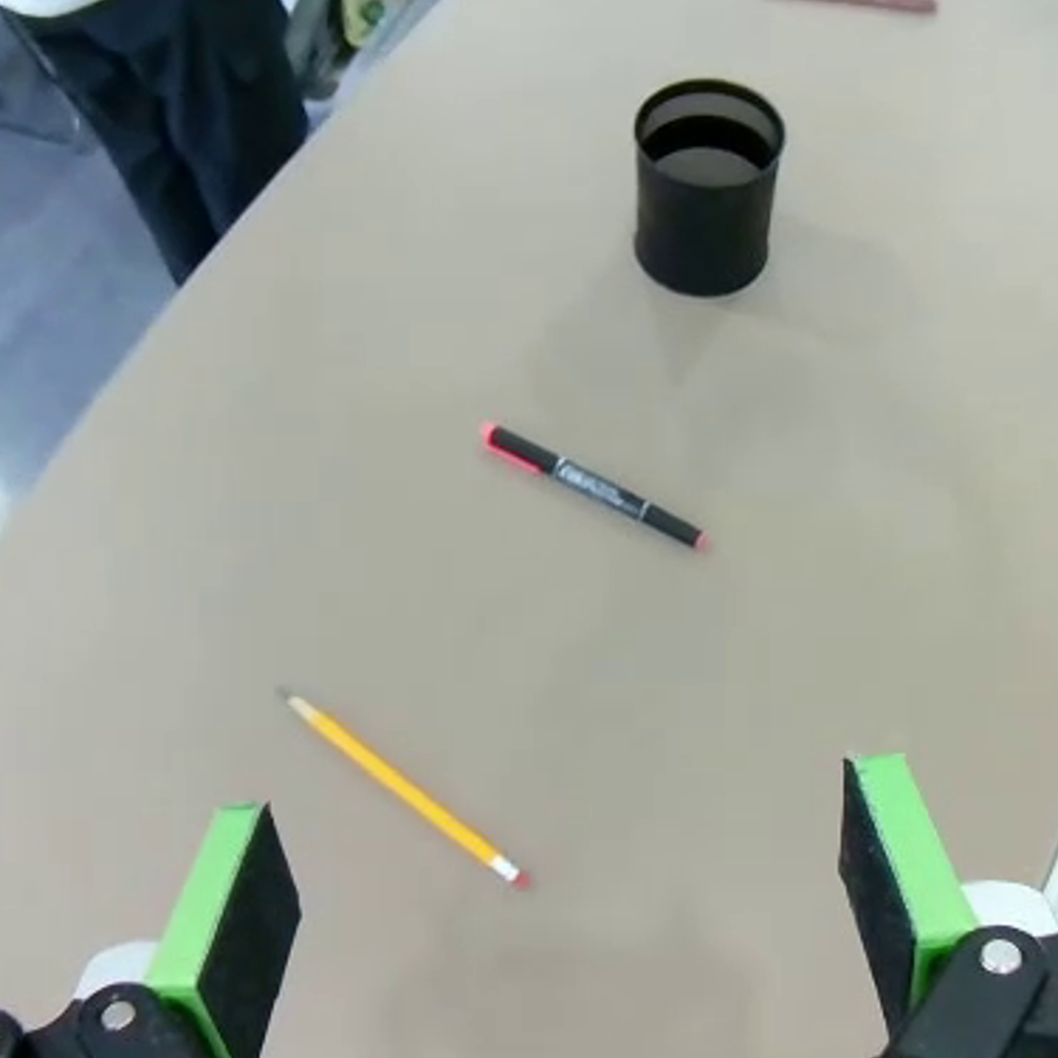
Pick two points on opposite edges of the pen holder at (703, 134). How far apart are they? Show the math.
Real size: about 7.4 cm
Edges: (639, 187), (774, 187)
Apparent size = 774 - 639 = 135 px
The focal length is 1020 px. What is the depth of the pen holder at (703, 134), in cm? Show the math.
Distance = focal length * real size / apparent size = 1020 * 7.4 / 135 = 55.9 cm
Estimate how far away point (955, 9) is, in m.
0.689
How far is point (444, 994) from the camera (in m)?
0.453
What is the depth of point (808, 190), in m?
0.623
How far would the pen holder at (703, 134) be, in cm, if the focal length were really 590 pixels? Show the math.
Distance = focal length * real size / apparent size = 590 * 7.4 / 135 = 32.3 cm
